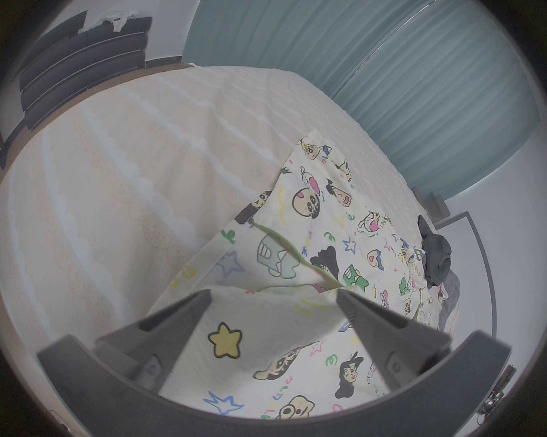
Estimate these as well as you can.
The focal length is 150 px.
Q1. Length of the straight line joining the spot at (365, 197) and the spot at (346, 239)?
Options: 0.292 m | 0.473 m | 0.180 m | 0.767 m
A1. 0.180 m

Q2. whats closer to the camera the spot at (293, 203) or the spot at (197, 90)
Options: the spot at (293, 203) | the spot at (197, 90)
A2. the spot at (293, 203)

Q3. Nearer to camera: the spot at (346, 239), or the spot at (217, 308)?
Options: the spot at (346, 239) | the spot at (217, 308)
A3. the spot at (217, 308)

